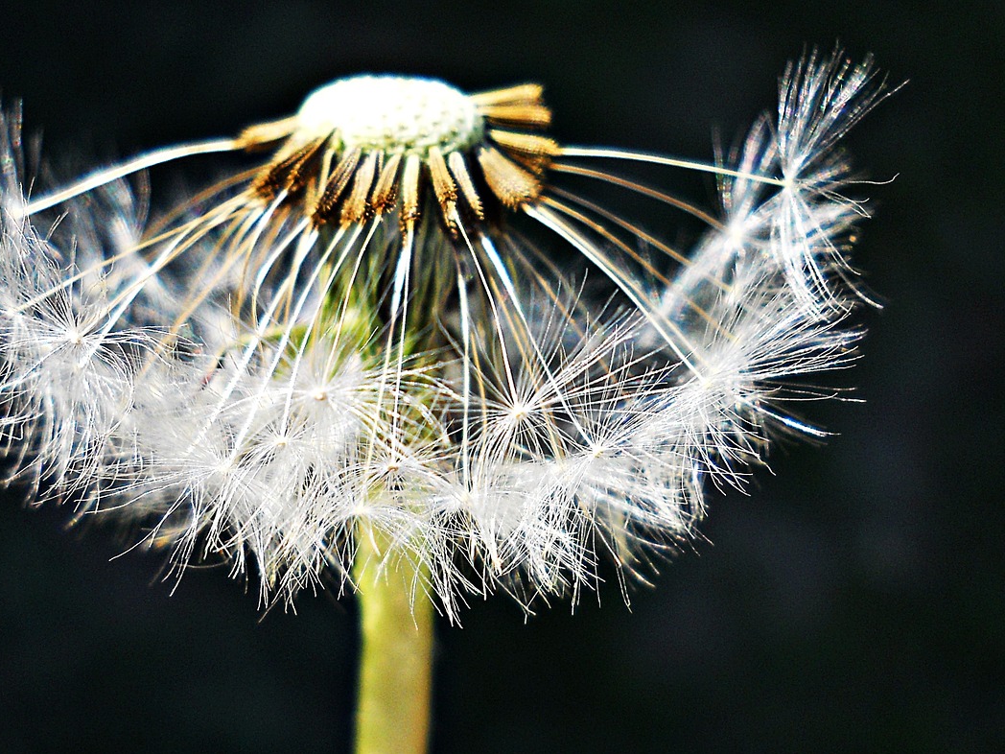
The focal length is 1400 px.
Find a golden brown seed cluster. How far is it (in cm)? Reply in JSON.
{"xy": [409, 166], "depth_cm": 5.6}
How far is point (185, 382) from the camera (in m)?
0.059
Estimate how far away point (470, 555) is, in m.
0.059
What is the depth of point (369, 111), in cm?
5.6
